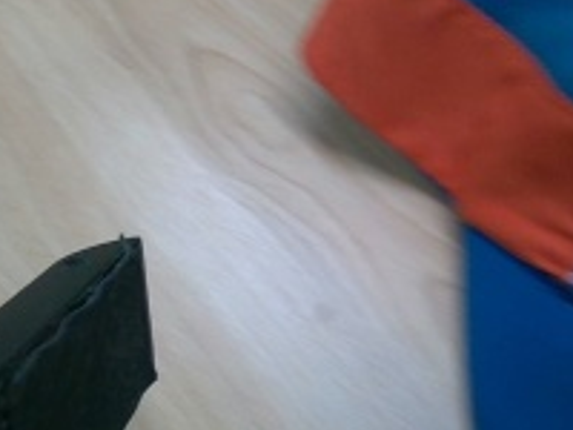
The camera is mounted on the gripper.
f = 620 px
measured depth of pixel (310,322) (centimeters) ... 14.8
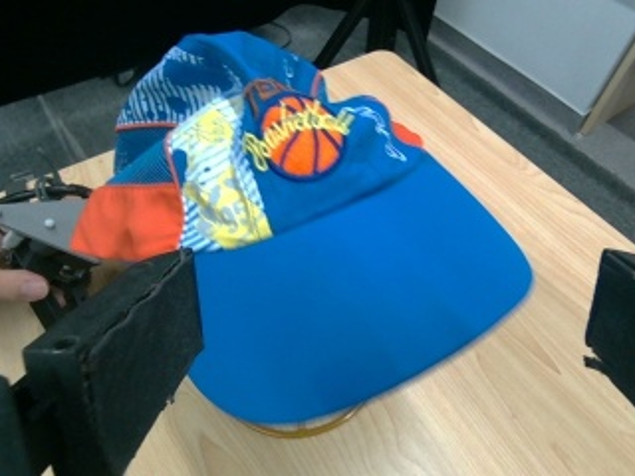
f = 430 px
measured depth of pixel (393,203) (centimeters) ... 16.8
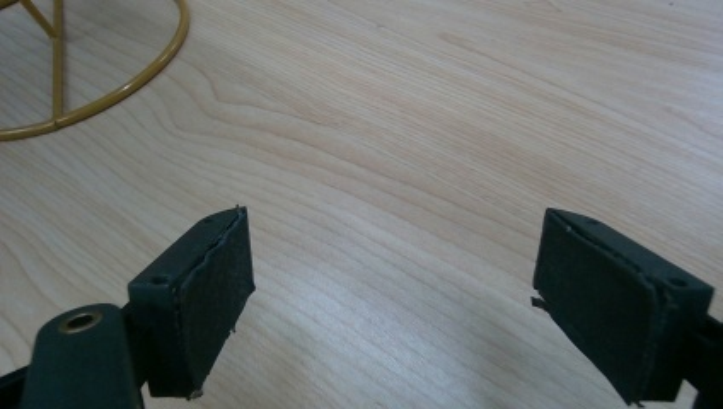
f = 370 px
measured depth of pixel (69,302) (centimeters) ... 13.6
